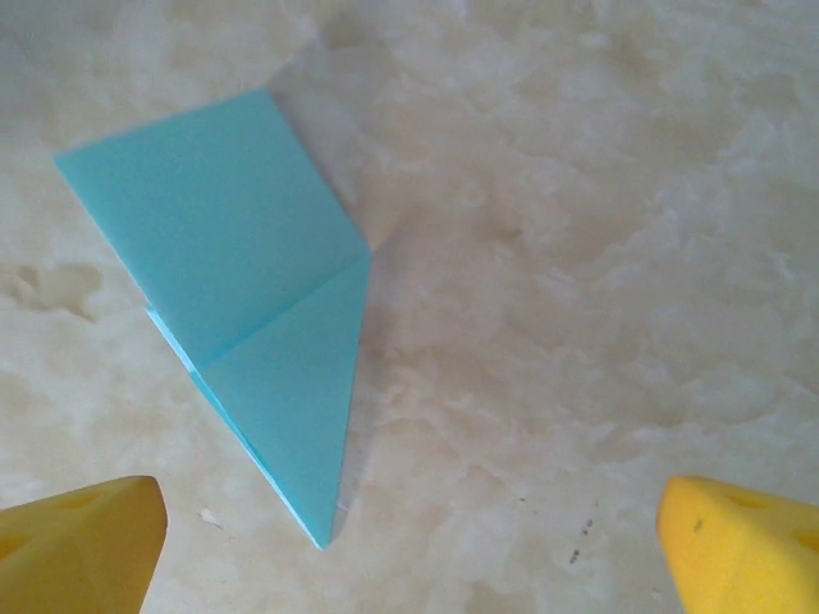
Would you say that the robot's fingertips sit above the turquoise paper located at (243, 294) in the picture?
no
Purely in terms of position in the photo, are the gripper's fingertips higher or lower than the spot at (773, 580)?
higher
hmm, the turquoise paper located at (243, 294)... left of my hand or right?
left
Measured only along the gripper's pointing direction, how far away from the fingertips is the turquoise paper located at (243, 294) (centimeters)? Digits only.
13.2
